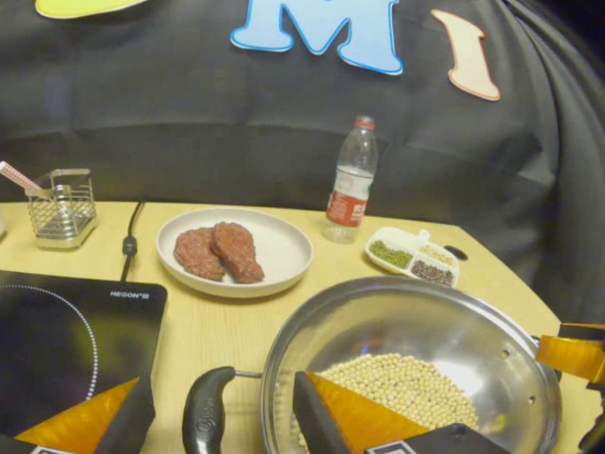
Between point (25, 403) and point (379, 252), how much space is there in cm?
49.6

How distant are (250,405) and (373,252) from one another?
33.9 cm

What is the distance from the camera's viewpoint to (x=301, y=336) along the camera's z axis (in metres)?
0.194

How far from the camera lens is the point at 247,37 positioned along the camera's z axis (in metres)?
0.475

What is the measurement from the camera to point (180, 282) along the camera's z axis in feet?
1.120

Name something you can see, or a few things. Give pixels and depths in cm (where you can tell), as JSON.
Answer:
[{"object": "water bottle", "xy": [351, 179]}, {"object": "plate", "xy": [285, 254], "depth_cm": 44.4}, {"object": "wire basket", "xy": [63, 207]}, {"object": "wooden bench", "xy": [215, 343], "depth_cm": 26.7}, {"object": "induction cooktop", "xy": [7, 362], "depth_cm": 11.0}]

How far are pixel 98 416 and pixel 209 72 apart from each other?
1.956 ft

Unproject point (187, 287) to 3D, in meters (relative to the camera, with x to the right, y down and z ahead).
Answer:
(-0.138, 0.083, 0.336)

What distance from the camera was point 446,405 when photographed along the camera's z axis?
0.194 meters

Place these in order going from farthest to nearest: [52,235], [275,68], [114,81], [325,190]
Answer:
[325,190]
[275,68]
[114,81]
[52,235]

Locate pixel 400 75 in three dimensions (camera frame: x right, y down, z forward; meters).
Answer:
(0.257, -0.394, 0.592)

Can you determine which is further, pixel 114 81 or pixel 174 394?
pixel 114 81

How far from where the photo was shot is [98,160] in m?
0.480

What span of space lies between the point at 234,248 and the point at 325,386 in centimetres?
29.7

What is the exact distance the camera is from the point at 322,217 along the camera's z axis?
624 mm

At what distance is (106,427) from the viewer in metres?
0.068

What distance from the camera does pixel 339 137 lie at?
2.018 ft

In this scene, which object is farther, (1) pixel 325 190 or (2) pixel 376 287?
(1) pixel 325 190
